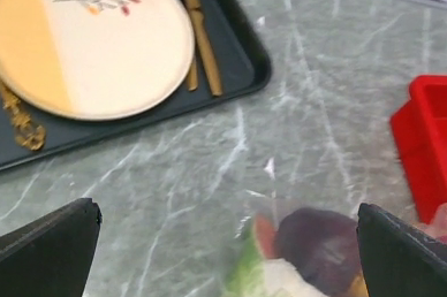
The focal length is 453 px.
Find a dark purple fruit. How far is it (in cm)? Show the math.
Location: (321, 242)
Opposite edges: (302, 276), (341, 213)
Apparent size = √((341 - 302)² + (276 - 213)²) = 74 px
Real size ≈ 6.4 cm
Depth = focal length · real size / apparent size = 453 · 6.4 / 74 = 39.2 cm
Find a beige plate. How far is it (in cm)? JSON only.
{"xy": [86, 35], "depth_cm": 46.8}
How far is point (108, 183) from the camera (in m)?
0.425
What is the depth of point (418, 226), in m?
0.509
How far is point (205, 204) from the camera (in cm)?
44.8
